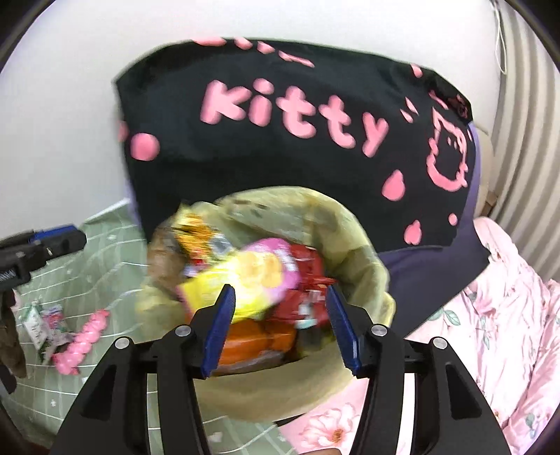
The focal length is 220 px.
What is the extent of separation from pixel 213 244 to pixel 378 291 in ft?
0.503

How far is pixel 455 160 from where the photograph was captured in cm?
45.2

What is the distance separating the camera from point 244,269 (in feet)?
0.619

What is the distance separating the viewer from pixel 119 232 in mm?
308

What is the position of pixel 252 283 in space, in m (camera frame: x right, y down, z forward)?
(-0.024, 0.042, 0.185)

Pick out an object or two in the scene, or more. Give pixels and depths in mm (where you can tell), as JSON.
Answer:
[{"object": "pink floral quilt", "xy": [508, 332]}, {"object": "black pillow", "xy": [280, 168], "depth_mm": 262}, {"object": "white-green wrapper", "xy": [39, 325]}, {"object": "green checked sheet", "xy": [116, 273], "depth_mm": 259}, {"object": "yellow-green trash bag", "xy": [357, 245], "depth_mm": 181}]

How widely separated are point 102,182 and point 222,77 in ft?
0.946

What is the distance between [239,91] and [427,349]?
0.984ft

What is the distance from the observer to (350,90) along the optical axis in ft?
0.852

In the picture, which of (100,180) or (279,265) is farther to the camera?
(100,180)

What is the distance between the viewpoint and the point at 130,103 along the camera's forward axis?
0.193m

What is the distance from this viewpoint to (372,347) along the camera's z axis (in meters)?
0.068

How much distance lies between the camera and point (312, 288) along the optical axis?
0.625ft

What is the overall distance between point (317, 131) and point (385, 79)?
9.36 inches

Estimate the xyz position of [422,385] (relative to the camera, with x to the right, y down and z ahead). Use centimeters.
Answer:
(5.2, 5.5, 5.1)

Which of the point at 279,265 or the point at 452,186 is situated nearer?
the point at 279,265

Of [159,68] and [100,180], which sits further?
[100,180]

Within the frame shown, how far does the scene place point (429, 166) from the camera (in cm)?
39.7
